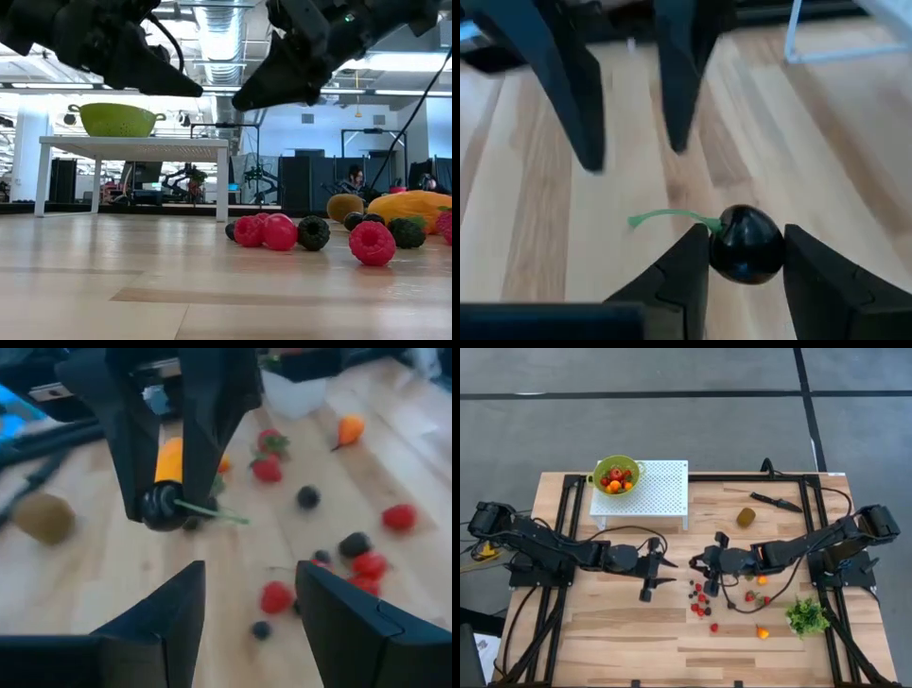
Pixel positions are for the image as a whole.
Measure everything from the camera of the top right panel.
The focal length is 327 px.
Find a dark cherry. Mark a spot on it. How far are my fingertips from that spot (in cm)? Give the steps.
Where the fingertips would meet: pixel (747, 236), depth ≈ 10.9 cm
Dark cherry: pixel (747, 242), depth ≈ 9.3 cm
Ahead = object depth - fingertip depth = 9.3 - 10.9 = -1.6 cm
Right of the fingertips ≈ -0.2 cm
Down from the fingertips ≈ -0.1 cm
Straight-line distance = √(ahead² + right² + down²) = √((-1.6)² + (-0.2)² + (-0.1)²) = 1.6 cm
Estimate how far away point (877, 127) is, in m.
0.36
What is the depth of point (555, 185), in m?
0.30
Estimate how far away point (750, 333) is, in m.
0.23
